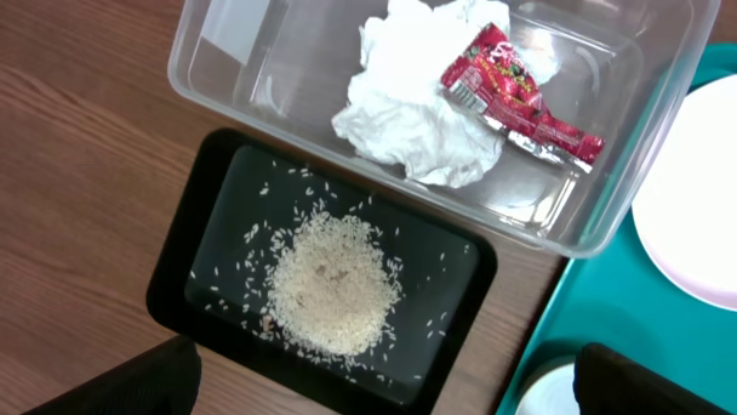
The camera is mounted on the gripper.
Question: Which direction along each gripper axis, and how far, to get the fingertips on the red wrapper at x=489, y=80? Roughly is fine. Say it as you would aloud.
Answer: Right eighty millimetres, up thirty-four millimetres, forward two hundred fifty-nine millimetres.

Question: Relative to the gripper, how far over to the left or right is the teal tray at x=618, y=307? Roughly is fine. Say it as you would aloud.
Answer: Right one hundred ninety-eight millimetres.

Question: how far do I still have to push forward to be even with the teal tray
Roughly is fine. Say it as you would aloud.
Answer: One hundred ninety-nine millimetres.

